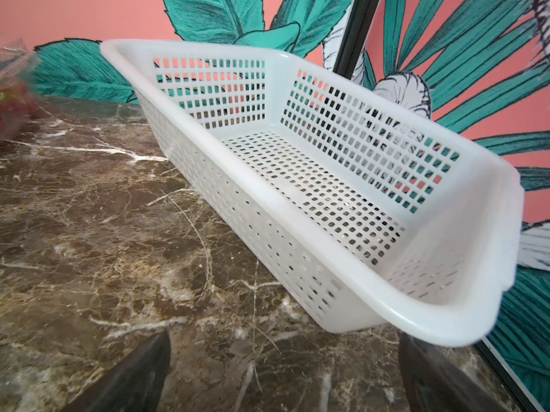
Lining my fingers up with the white basket at x=374, y=208 takes a sideways move of 12 centimetres to the right.
The camera is separated from the white basket at x=374, y=208 by 31 centimetres.
